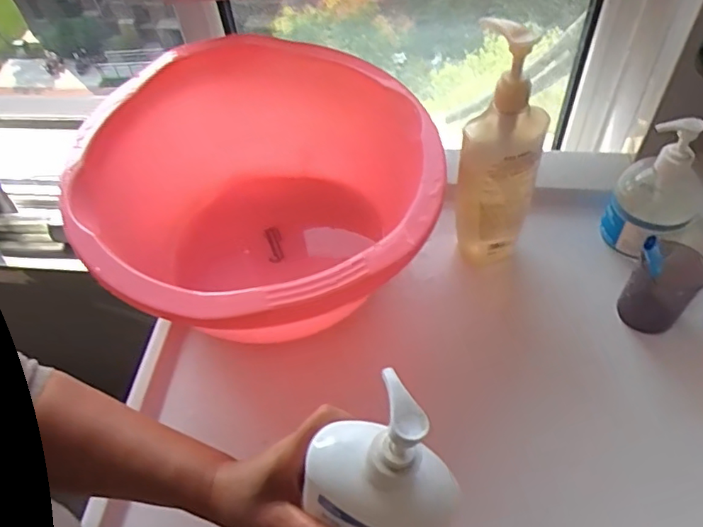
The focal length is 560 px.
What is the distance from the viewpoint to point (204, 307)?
446 mm

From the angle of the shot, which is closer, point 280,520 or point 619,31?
point 280,520

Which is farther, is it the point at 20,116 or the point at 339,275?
the point at 20,116

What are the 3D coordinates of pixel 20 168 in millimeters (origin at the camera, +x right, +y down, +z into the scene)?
(-861, -248, 1466)

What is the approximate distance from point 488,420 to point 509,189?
0.26 m

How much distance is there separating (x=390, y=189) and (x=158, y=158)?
0.916 ft

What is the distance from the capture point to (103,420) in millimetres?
436

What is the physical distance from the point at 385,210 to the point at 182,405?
1.080 feet

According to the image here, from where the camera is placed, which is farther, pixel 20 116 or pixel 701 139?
pixel 20 116

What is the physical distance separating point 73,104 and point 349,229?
114.0 centimetres

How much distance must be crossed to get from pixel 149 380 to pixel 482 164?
16.34 inches

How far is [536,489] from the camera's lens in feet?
1.93

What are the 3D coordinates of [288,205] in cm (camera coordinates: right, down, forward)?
(-8.2, -7.5, 72.9)

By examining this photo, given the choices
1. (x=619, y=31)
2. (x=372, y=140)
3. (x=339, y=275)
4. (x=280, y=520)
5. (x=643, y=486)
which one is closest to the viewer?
(x=280, y=520)

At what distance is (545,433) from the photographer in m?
0.61

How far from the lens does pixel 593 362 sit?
611 millimetres

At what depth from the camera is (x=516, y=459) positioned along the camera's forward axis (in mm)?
610

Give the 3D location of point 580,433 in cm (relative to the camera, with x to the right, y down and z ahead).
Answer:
(24.2, 17.9, 59.3)

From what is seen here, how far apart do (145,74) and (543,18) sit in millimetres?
549

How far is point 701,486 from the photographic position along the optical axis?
0.52m

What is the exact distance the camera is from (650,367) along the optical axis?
1.922 feet

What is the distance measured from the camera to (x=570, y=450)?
23.29 inches

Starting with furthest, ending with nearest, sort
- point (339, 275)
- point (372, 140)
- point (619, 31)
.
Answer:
point (619, 31) > point (372, 140) > point (339, 275)
